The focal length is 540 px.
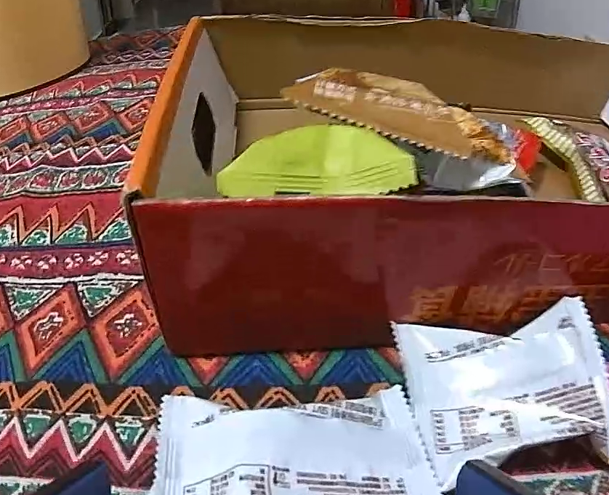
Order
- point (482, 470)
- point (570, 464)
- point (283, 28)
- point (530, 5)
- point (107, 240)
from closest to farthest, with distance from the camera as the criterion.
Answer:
point (482, 470)
point (570, 464)
point (107, 240)
point (283, 28)
point (530, 5)

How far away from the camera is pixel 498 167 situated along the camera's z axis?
9.03 inches

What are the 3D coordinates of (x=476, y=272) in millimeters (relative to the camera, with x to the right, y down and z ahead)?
(57, 7, 176)

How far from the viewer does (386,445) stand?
153mm

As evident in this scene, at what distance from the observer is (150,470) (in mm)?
158

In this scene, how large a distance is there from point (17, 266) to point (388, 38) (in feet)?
0.877

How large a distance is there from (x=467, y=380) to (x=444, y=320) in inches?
1.08

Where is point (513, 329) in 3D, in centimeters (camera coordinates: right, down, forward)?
(8.1, 3.0, 19.8)

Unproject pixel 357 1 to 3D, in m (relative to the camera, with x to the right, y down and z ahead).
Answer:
(0.113, -0.519, 1.052)

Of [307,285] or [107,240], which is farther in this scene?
[107,240]

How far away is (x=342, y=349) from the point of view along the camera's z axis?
7.88 inches

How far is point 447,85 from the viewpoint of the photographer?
370mm

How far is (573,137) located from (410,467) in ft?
0.806

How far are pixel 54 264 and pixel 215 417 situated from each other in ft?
0.450

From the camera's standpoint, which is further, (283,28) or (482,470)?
(283,28)

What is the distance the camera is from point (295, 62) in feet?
1.157

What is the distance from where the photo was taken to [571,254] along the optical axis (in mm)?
172

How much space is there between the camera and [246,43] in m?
0.341

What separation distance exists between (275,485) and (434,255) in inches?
3.36

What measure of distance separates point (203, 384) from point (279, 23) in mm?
246

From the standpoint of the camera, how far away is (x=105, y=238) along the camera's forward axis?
255 mm

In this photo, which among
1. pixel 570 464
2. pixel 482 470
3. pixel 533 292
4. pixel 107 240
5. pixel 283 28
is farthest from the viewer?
pixel 283 28

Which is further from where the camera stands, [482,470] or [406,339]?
[406,339]
